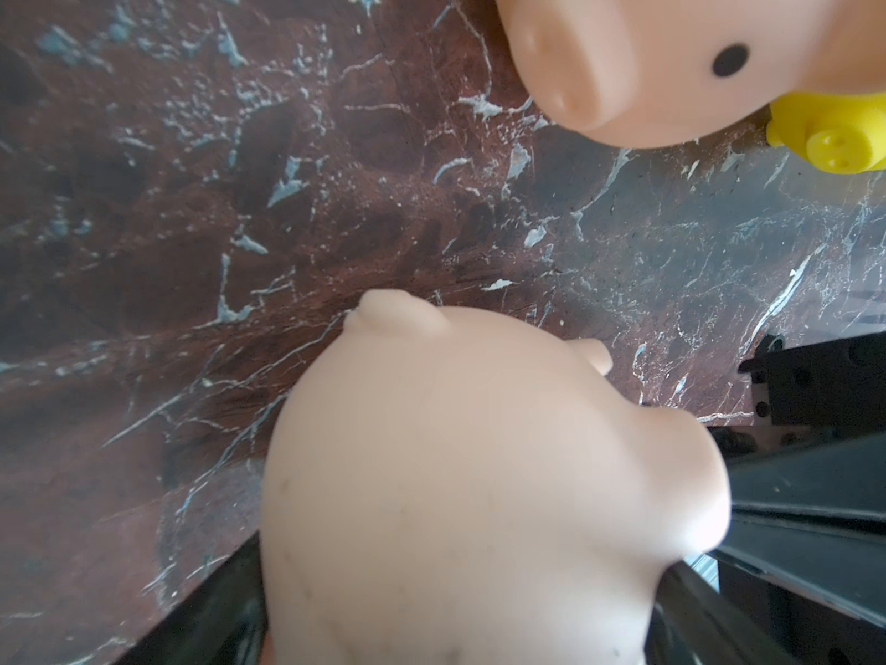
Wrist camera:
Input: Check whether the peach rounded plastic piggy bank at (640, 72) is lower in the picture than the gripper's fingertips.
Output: No.
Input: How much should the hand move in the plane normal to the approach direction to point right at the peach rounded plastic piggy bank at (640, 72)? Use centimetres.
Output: Move the gripper 4.7cm right and 10.0cm up.
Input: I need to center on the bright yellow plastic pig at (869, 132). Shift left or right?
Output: Pretty sure it's right.
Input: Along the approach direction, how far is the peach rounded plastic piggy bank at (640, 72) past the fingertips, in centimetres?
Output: Around 4.6cm forward.
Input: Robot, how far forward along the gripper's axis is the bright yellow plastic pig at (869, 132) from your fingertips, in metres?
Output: 0.134m more.
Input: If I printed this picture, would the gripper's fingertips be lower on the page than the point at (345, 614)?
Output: No.
